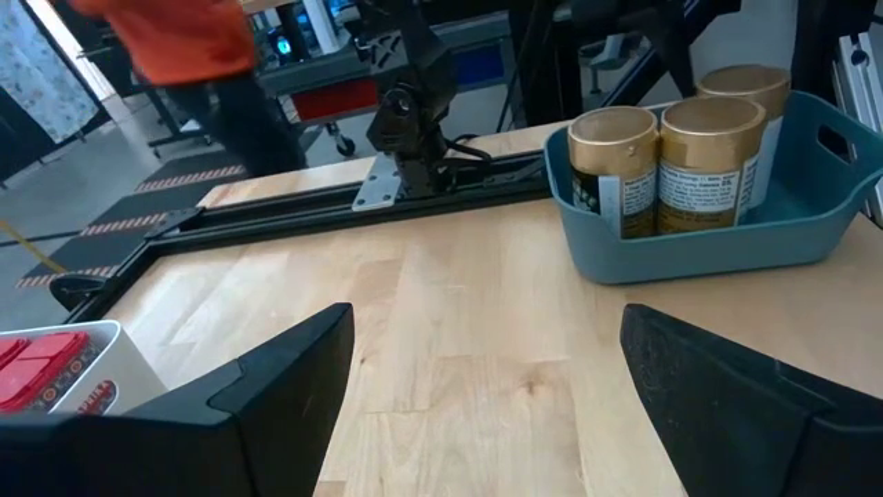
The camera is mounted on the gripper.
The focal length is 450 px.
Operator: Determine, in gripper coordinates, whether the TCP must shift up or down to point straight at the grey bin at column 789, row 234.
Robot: Move the gripper down.
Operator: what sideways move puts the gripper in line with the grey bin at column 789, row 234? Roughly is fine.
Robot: 21 centimeters to the right, more or less.
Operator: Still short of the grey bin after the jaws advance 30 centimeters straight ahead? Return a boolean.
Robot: false
